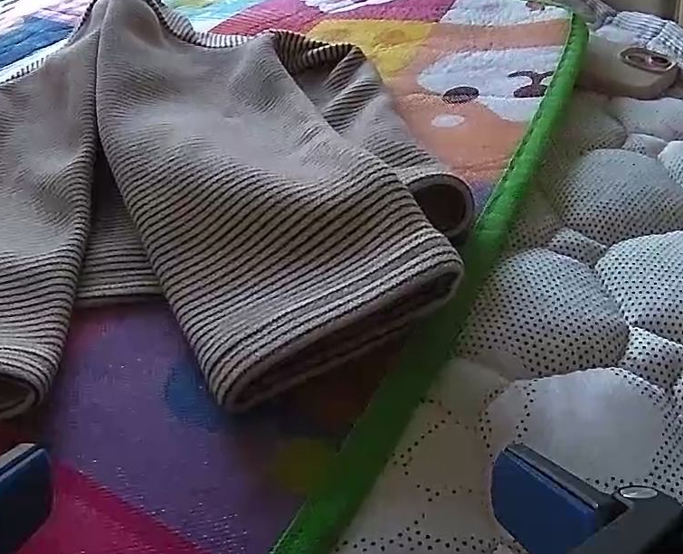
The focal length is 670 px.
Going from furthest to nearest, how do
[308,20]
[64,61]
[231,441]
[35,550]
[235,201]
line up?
[308,20] > [64,61] > [235,201] > [231,441] > [35,550]

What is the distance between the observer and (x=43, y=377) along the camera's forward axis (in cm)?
20.9

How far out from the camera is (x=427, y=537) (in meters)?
0.18

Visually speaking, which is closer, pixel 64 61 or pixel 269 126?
pixel 269 126

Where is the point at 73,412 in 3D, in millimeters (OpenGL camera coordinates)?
(-91, -46, -214)

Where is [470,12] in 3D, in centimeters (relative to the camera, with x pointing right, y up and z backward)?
(10.1, 20.0, -47.8)

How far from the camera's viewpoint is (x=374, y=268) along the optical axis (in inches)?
8.74

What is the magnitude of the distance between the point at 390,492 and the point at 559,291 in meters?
0.10

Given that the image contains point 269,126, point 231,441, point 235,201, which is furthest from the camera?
point 269,126

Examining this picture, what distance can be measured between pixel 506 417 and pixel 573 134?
0.20 metres

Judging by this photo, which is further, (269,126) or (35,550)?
(269,126)

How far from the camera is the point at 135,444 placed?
20.4 centimetres

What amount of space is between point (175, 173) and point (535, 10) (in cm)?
31.3

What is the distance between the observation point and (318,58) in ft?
1.39

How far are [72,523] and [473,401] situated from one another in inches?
5.25

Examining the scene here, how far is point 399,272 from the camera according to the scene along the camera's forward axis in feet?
0.71

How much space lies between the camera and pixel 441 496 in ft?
0.63

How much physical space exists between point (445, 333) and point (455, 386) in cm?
2.1

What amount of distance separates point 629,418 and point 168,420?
0.15m

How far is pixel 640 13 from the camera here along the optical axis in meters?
0.49

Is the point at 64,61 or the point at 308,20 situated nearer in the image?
the point at 64,61

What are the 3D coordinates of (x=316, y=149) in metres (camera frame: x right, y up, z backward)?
(-0.010, 0.055, -0.286)

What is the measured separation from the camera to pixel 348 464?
0.20m
